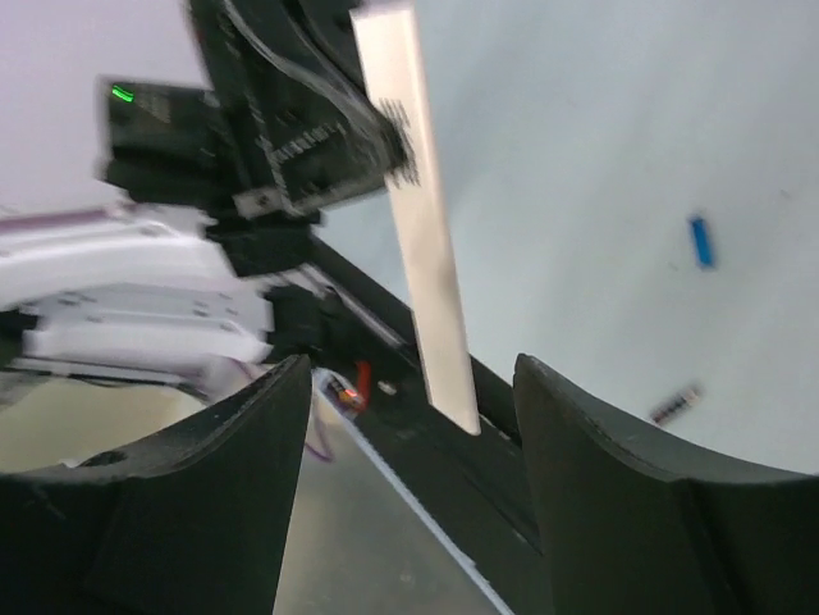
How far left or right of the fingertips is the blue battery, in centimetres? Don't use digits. twenty-three centimetres right
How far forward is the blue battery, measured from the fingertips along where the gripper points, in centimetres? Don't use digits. twenty-two centimetres
